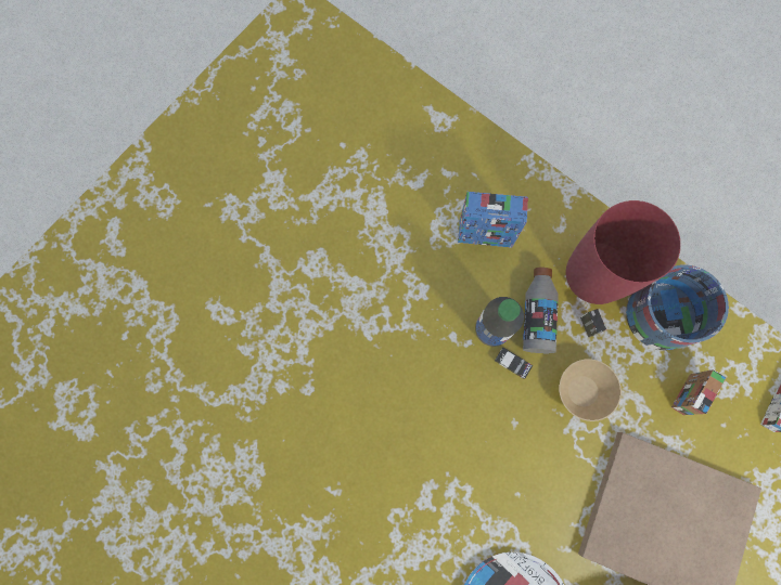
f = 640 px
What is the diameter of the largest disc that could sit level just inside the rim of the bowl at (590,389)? 9cm
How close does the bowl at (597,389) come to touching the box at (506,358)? 5cm
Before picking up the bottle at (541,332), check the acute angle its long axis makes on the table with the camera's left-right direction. 85 degrees
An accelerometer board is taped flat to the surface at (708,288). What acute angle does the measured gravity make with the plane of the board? 0 degrees
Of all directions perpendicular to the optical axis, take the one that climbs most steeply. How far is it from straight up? 78 degrees
